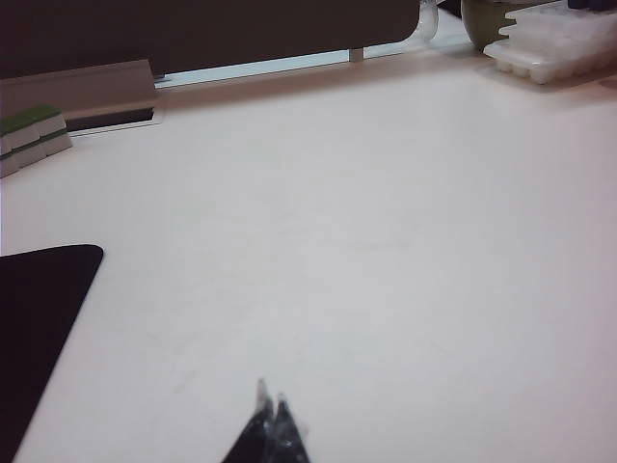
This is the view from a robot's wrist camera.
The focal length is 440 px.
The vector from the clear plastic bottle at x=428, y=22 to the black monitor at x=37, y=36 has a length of 23 in.
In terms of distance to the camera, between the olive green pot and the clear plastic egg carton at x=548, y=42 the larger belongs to the olive green pot.
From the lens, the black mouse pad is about 12 in away.
